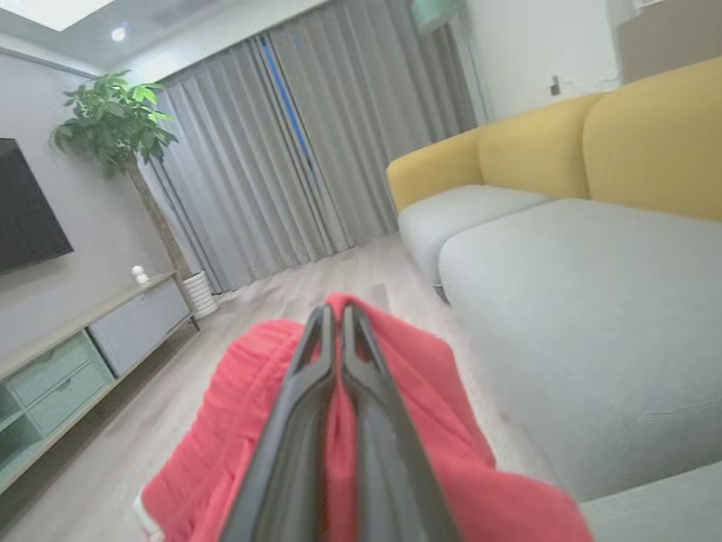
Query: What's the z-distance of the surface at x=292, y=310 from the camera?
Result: 2.42 metres
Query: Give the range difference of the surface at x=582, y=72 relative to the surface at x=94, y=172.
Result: -0.87 metres
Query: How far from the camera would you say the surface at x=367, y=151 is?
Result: 3.45 metres
